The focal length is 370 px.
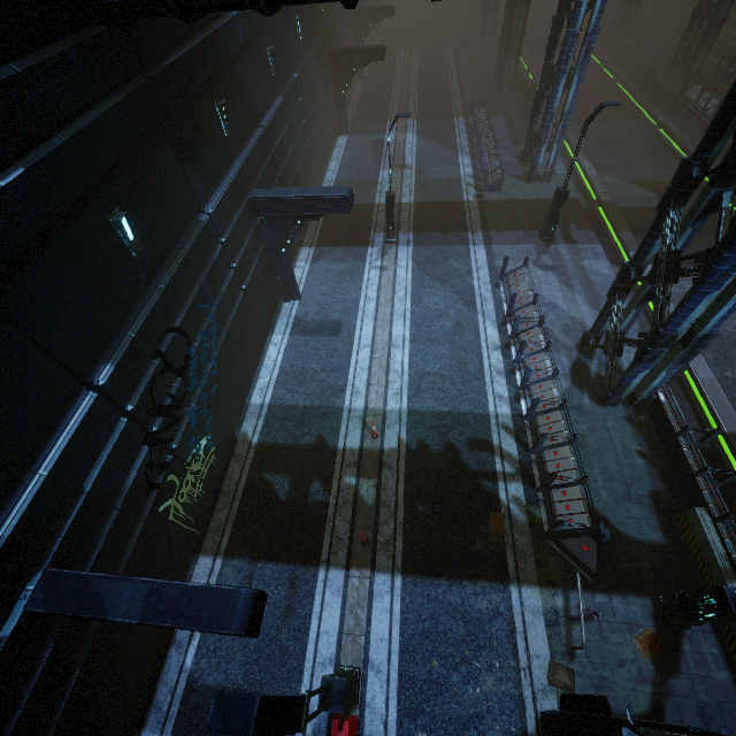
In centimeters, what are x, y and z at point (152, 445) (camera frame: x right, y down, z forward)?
(-492, 177, 839)

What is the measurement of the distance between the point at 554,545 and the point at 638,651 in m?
2.58

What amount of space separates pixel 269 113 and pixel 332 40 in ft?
51.3

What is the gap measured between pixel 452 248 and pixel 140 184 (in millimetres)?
13743

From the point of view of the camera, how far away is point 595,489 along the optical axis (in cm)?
1078

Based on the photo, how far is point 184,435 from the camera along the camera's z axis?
9.59 meters

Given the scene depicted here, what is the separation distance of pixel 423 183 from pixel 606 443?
1772 centimetres

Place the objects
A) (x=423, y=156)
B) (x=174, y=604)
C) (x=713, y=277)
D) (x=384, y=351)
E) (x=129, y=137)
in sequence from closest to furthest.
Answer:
1. (x=174, y=604)
2. (x=129, y=137)
3. (x=713, y=277)
4. (x=384, y=351)
5. (x=423, y=156)

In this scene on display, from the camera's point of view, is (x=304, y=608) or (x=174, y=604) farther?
(x=304, y=608)

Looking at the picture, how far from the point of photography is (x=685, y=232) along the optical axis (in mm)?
9938

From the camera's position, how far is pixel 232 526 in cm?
1095

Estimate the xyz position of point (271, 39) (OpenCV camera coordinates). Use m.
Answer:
(-3.93, -13.43, 15.05)

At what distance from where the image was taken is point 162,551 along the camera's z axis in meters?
9.17

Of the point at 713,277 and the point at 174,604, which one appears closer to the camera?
the point at 174,604

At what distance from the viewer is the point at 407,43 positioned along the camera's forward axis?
41375 millimetres

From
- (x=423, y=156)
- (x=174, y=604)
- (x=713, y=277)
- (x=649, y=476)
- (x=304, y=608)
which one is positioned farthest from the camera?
(x=423, y=156)

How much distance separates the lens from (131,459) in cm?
778

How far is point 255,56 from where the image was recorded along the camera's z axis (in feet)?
44.7

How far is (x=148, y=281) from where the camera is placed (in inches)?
332

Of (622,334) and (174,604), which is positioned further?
(622,334)

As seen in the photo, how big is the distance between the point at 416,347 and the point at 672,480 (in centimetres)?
891

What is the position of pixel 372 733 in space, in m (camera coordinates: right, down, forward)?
(0.09, 7.99, 8.05)

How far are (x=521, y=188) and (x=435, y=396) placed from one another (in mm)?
15236
